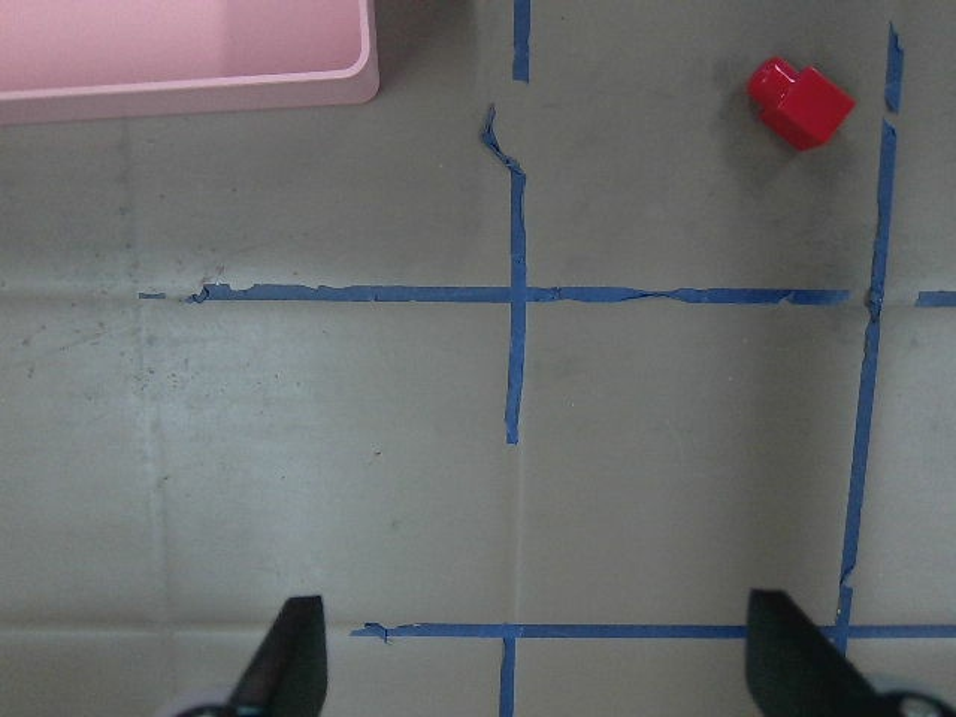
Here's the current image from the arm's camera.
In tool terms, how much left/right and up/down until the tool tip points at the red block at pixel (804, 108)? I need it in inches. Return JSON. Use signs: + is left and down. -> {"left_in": -7.0, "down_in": -7.1}
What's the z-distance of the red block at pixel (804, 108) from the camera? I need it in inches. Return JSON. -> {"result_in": 16.1}
